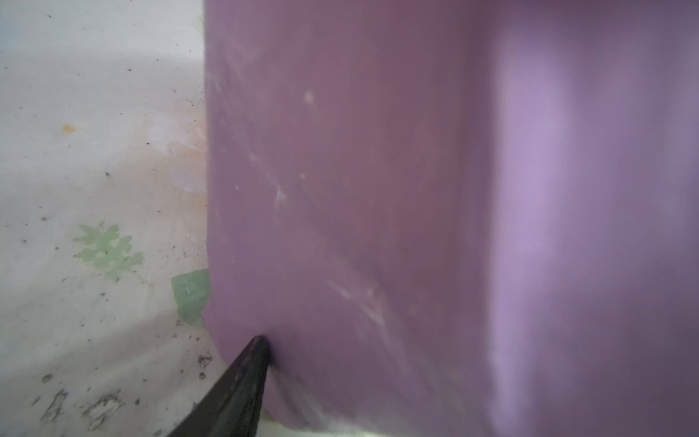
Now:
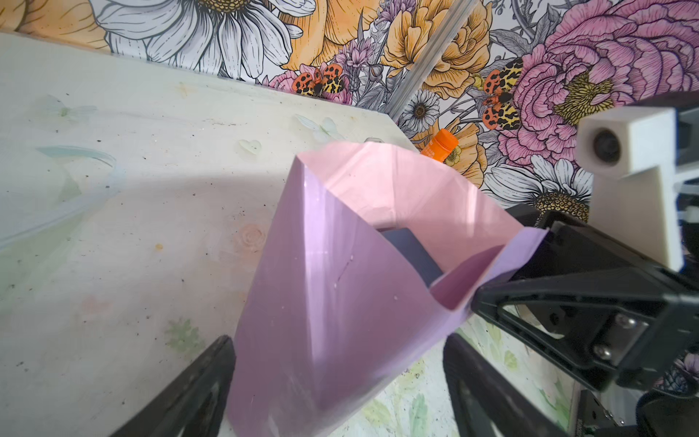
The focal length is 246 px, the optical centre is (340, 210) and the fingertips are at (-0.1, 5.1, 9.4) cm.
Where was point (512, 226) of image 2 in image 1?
out of view
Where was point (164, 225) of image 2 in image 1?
[78, 102]
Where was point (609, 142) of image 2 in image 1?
out of view
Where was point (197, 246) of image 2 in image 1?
[133, 132]
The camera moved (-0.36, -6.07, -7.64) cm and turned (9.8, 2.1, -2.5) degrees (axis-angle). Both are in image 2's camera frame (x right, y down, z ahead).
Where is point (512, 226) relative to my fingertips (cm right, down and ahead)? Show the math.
In image 1: out of view, so can't triangulate
Estimated depth ~ 17.2 cm
Right of the camera = (x - centre x) * depth / focal length = (512 - 340) * 17.2 / 246 = 12.0 cm
Down from the camera = (y - centre y) * depth / focal length = (226 - 210) * 17.2 / 246 = 1.1 cm
Offset = (right, down, depth) - fingertips = (12.0, 1.1, 17.2) - (-0.1, 5.1, 9.4) = (12.1, -4.0, 7.8) cm
Would closing now pinch that exact spot? no
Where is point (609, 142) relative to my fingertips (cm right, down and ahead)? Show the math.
In image 1: out of view, so can't triangulate
Estimated depth ~ 14.3 cm
Right of the camera ~ 15.7 cm
Down from the camera ~ -3.7 cm
Offset = (right, down, depth) - fingertips = (15.7, -3.7, 14.3) - (-0.1, 5.1, 9.4) = (15.8, -8.8, 4.9) cm
Would closing now pinch that exact spot? no
